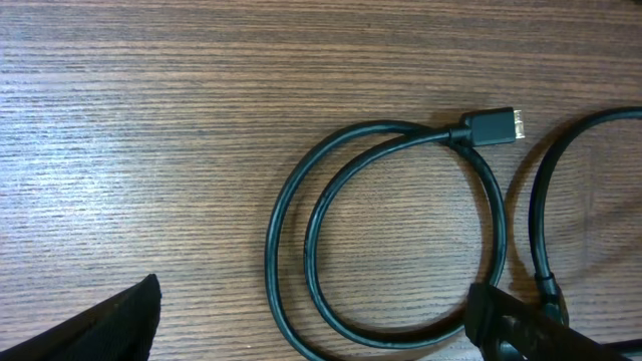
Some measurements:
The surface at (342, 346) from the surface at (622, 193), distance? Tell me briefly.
158 millimeters
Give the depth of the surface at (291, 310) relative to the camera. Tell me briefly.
145 millimeters.
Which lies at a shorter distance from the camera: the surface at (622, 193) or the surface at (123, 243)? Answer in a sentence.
That would be the surface at (123, 243).
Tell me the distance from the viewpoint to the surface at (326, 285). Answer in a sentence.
Its depth is about 147 millimeters.
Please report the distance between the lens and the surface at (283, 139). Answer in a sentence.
I'd estimate 142 millimeters.
